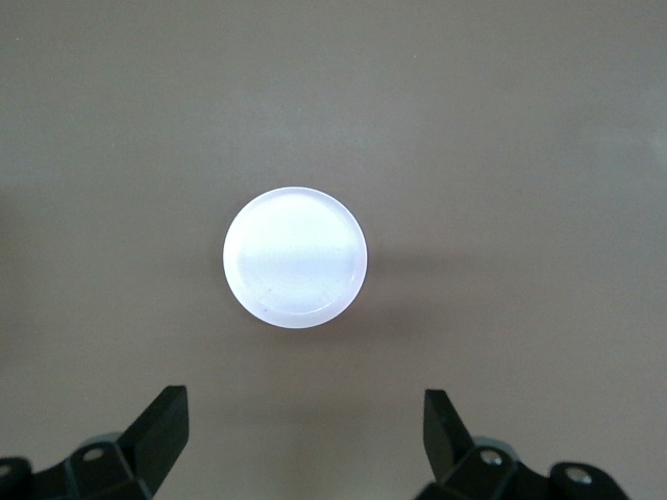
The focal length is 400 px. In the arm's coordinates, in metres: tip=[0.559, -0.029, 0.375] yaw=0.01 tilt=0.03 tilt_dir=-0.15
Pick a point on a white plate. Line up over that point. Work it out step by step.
White plate: pixel (296, 258)
Going straight down, the gripper lands at: (318, 263)
Offset right in the picture ≈ -0.029 m
Offset up in the picture ≈ 0.007 m
Picture right, in the arm's axes = (cos(yaw), sin(yaw)) = (cos(0.01), sin(0.01)) = (1.000, 0.010)
Picture up, in the arm's axes = (-sin(yaw), cos(yaw)) = (-0.010, 1.000)
Move = offset right · picture right + offset up · picture up = -0.029 · (1.000, 0.010) + 0.007 · (-0.010, 1.000) = (-0.029, 0.007) m
Goal = tip + move = (0.559, -0.029) + (-0.029, 0.007) = (0.530, -0.022) m
Length of the move = √((-0.029)² + 0.007²) = 0.030 m
Already lined up (within 0.02 m)? 0.030 ≥ 0.02, so no
